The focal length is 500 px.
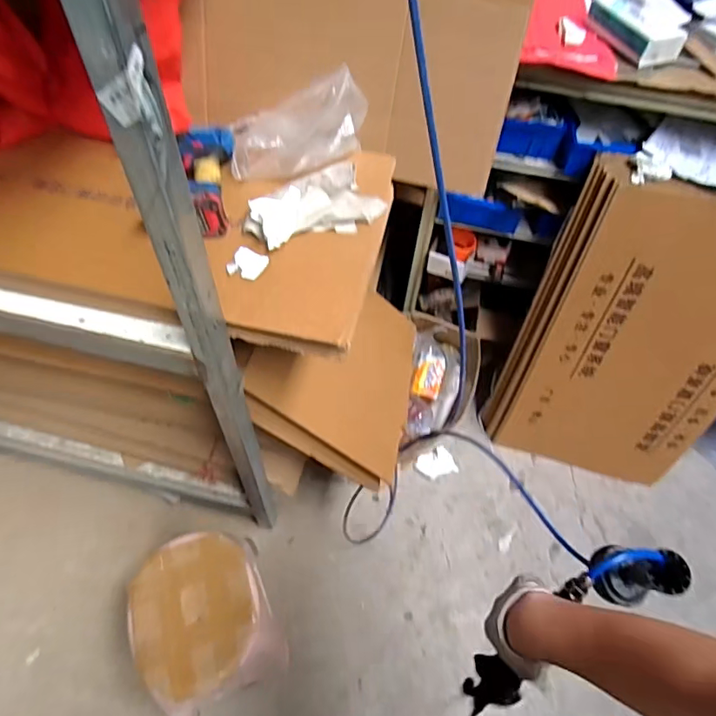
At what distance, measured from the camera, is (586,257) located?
108.2cm

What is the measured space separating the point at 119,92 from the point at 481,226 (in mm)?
1005

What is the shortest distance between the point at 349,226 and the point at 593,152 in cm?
57.5

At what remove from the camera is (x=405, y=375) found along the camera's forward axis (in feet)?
4.331

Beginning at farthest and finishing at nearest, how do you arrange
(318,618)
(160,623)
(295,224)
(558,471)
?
(558,471), (318,618), (160,623), (295,224)

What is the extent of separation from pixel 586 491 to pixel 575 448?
13.9cm

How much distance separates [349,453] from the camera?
118.2 centimetres

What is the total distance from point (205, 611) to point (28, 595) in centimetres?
59.6

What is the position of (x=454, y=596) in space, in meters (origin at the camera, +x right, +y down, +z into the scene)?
(0.266, 0.644, 1.434)

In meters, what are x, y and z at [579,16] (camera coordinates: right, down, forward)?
(0.446, -0.688, 0.940)

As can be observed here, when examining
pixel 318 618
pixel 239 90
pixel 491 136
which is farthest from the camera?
pixel 318 618

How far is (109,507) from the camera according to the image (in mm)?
1444

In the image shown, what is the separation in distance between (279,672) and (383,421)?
64.4 centimetres

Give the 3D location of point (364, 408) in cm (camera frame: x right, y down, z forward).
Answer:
(1.8, 11.8, 124.0)

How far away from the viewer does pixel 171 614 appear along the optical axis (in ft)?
3.674

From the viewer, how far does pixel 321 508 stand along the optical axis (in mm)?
1505

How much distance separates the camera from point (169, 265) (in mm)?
577

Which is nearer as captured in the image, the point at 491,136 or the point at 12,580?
the point at 491,136

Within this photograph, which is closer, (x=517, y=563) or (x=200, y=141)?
(x=200, y=141)

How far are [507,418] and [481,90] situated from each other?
3.153 ft

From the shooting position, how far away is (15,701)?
4.180 ft

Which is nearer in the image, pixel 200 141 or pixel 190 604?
pixel 200 141

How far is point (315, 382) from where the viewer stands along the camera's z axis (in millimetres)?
1133
